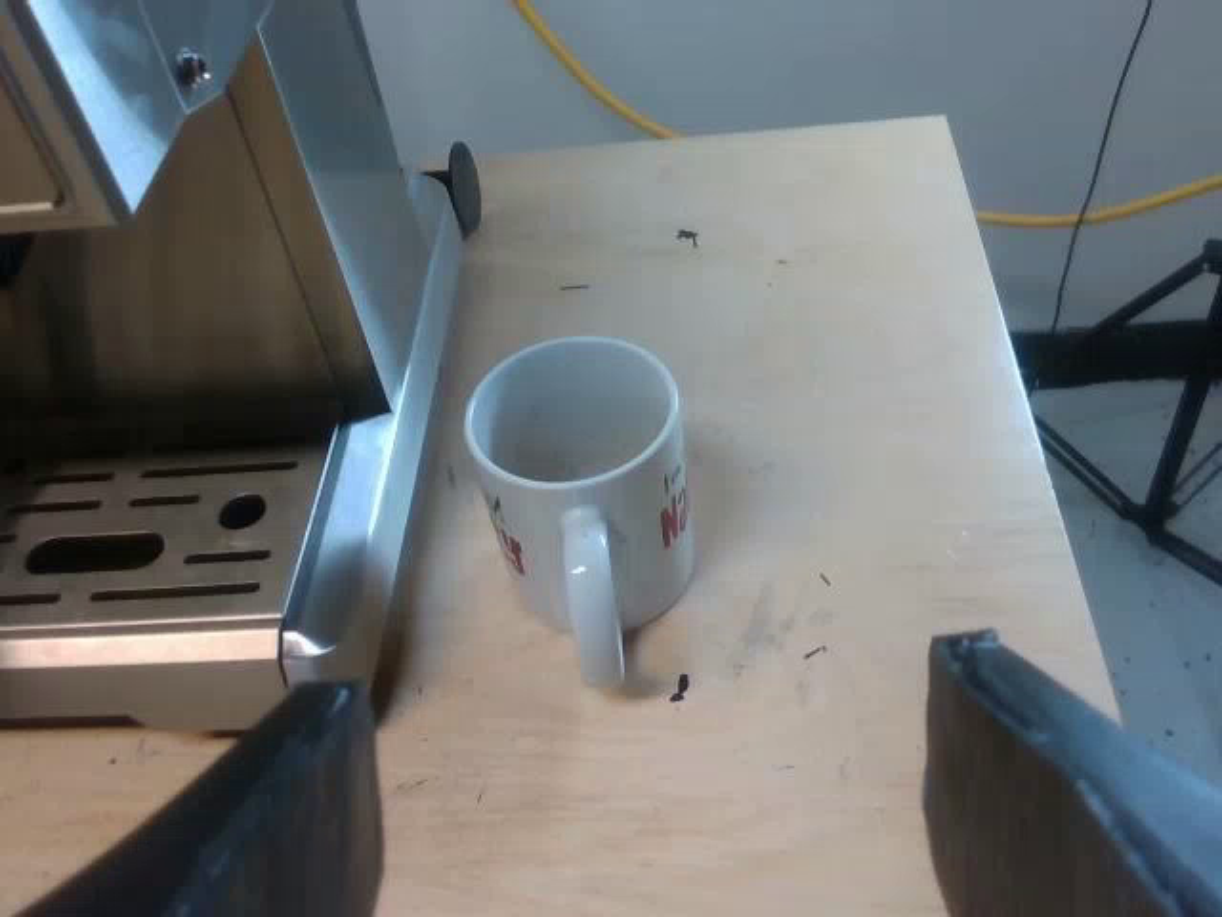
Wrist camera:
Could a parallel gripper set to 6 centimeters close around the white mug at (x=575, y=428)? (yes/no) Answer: no
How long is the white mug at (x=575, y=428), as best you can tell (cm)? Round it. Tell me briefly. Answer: Best guess, 12 centimeters.
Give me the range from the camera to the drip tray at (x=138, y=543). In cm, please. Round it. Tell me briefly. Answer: Roughly 47 centimeters.
